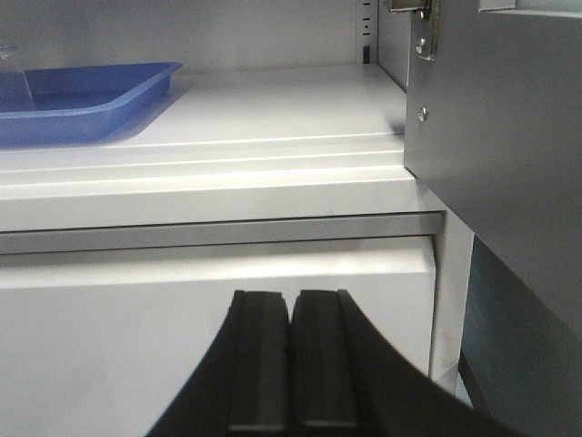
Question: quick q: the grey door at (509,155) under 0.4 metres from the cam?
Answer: Yes.

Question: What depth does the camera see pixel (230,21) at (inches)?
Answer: Maybe 25.8 inches.

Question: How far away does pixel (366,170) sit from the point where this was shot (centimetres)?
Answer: The depth is 29.8 centimetres.

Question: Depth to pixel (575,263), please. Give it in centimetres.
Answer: That's 15.0 centimetres.

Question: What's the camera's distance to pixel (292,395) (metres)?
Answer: It's about 0.077 metres away.

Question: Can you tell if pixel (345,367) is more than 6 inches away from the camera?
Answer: No.

